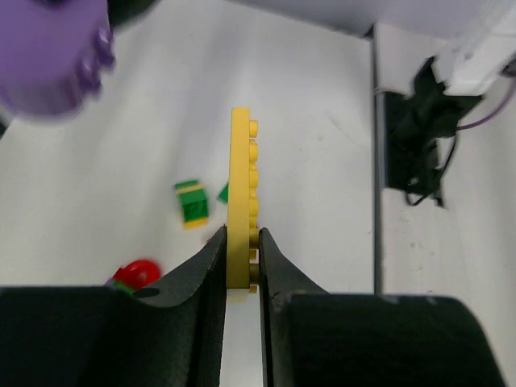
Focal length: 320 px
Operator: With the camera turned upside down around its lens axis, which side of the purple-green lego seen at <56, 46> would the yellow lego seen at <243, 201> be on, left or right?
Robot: Left
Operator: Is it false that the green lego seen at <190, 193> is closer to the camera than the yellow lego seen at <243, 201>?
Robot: Yes
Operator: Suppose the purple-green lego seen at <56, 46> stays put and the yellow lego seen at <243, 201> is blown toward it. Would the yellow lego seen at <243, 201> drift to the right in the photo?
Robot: No
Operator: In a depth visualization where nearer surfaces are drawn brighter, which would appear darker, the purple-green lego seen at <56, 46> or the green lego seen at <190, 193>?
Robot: The green lego
